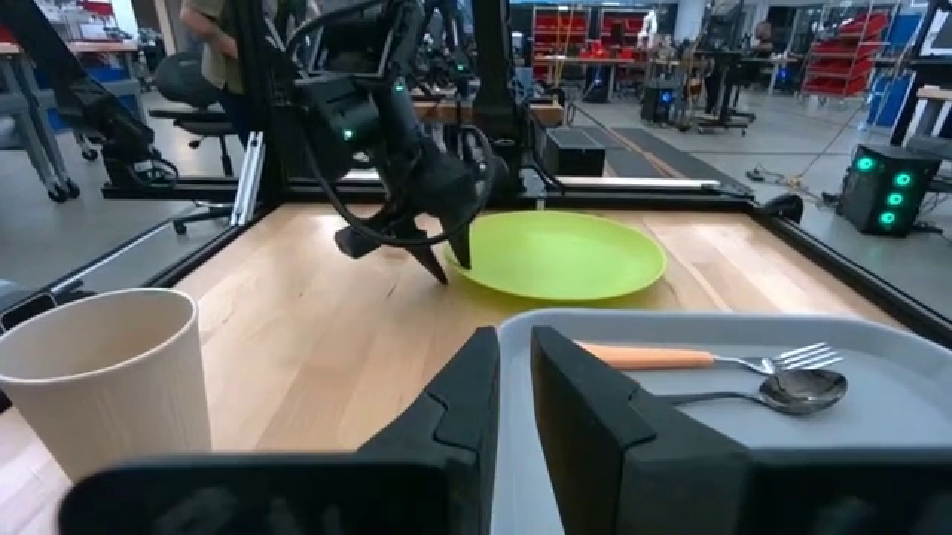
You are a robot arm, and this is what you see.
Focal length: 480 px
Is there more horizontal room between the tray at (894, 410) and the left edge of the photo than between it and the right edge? yes
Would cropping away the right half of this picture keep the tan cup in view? yes
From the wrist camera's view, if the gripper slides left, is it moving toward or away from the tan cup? toward
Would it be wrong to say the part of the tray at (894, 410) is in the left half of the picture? yes
